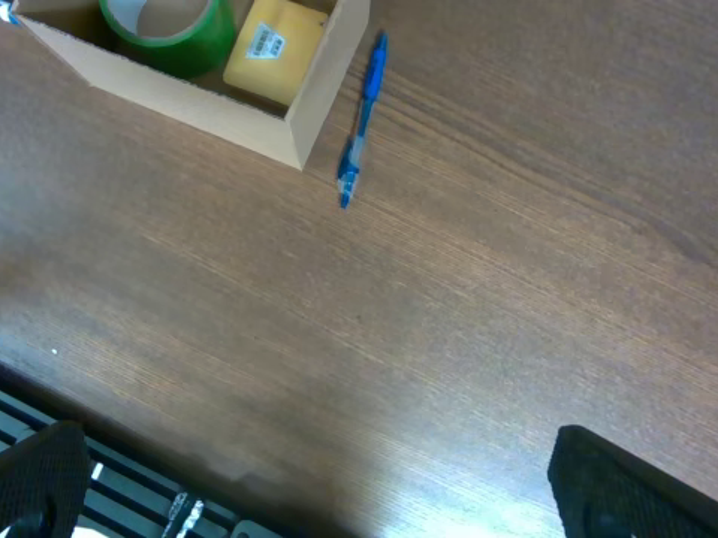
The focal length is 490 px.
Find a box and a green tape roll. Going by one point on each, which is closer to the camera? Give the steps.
Box: pixel (274, 129), depth ≈ 31.1 cm
Green tape roll: pixel (187, 53), depth ≈ 36.4 cm
Depths: 31.1 < 36.4
Answer: box
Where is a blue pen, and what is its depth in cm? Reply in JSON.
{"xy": [347, 177], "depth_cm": 38.0}
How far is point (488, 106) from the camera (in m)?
0.385
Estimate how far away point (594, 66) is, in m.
0.384
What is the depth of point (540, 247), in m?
0.375
